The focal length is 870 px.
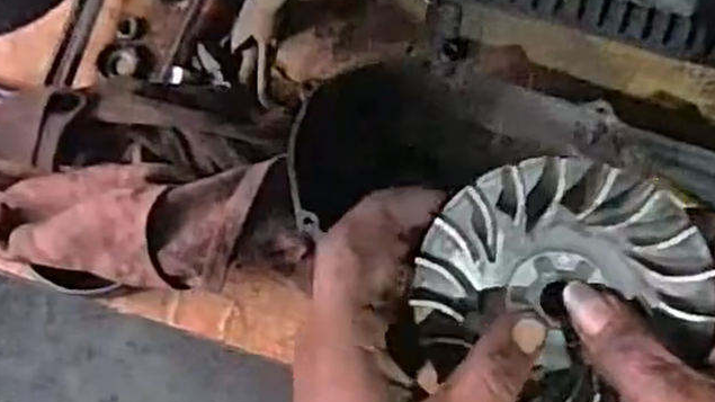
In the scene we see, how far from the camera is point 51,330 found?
1380mm

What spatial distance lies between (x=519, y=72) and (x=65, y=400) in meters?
1.031

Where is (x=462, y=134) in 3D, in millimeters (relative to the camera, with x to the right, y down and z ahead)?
(69, -43, 577)

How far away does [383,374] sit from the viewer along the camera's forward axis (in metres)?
0.311

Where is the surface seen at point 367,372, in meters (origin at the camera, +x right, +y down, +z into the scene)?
(0.004, 0.062, 0.309)

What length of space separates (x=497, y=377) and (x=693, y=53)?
18.2 cm

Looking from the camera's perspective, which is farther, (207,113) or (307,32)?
(307,32)

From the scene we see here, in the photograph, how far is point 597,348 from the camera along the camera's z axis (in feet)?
1.029

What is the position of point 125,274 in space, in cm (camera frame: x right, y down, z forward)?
(-15.1, 4.8, 56.2)

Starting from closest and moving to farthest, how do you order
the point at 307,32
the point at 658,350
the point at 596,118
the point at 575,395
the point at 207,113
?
1. the point at 658,350
2. the point at 575,395
3. the point at 596,118
4. the point at 207,113
5. the point at 307,32

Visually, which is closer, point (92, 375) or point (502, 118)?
point (502, 118)

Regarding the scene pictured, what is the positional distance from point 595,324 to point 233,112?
1.127ft

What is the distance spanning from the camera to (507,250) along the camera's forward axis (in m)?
0.334

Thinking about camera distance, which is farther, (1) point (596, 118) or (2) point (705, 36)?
(1) point (596, 118)

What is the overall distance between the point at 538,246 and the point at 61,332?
1196mm

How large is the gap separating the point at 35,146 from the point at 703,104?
1.452 feet

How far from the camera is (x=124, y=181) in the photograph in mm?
555

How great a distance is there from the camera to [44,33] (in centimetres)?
66.9

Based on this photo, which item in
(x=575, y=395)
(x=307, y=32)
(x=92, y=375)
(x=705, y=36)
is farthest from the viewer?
(x=92, y=375)

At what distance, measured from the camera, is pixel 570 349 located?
336 millimetres

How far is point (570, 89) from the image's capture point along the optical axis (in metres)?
0.604

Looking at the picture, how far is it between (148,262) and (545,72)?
0.297 metres

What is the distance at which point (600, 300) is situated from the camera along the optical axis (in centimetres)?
32.1
